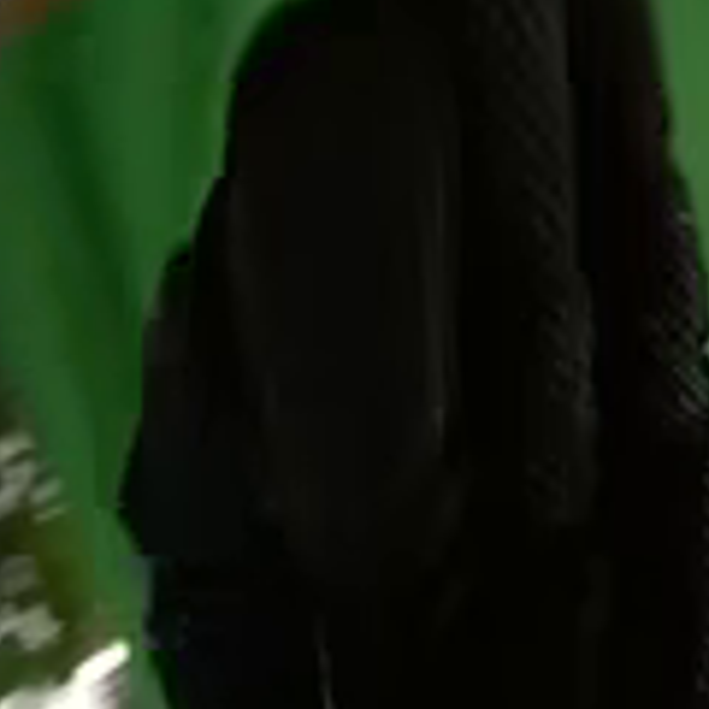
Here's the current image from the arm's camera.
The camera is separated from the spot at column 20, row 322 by 146.5 centimeters.
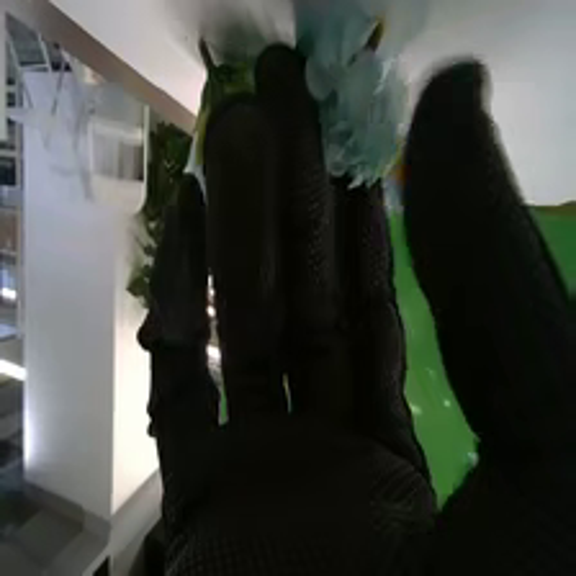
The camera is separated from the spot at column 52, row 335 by 275.2 centimeters.
